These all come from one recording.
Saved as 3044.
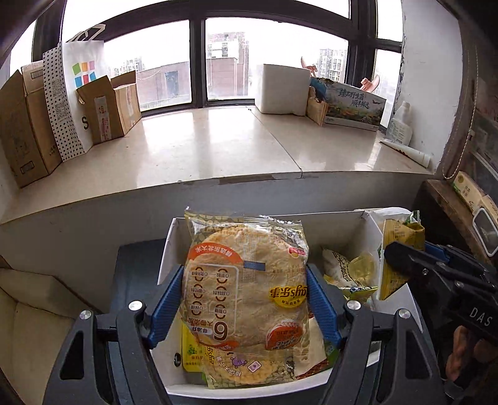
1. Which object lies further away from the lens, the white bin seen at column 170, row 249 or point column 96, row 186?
point column 96, row 186
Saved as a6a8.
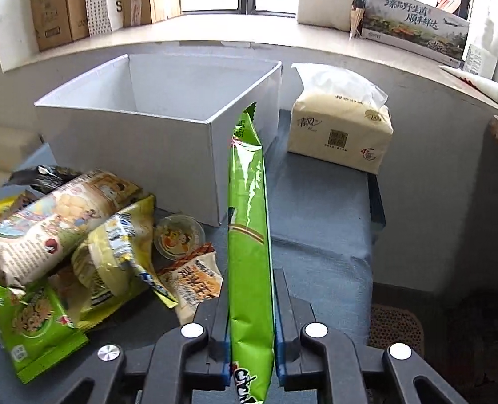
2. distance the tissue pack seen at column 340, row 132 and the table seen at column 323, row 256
16.8 cm
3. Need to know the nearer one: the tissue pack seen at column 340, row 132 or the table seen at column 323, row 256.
the table
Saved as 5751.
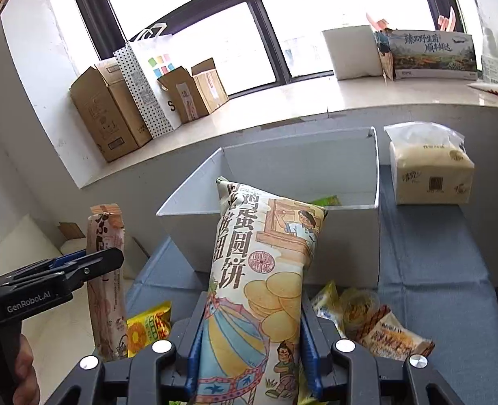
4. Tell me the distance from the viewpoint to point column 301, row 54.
87.0 cm
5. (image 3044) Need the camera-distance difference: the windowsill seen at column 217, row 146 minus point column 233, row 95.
-31.8 cm
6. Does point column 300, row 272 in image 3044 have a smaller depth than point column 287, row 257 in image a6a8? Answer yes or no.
yes
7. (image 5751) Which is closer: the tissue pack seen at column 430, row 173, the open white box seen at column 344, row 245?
the open white box
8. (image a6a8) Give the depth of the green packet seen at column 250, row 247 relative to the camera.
8.9 cm
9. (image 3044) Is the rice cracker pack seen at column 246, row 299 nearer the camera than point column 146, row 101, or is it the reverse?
the rice cracker pack seen at column 246, row 299
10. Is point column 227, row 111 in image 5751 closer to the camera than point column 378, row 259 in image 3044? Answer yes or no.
no
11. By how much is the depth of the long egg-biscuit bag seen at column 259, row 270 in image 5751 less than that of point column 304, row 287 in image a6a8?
13.8 cm
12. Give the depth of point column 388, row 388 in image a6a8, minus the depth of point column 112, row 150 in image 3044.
-34.5 cm
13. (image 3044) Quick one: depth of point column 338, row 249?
30.8 cm
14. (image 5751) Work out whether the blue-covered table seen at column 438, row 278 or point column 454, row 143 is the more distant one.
point column 454, row 143
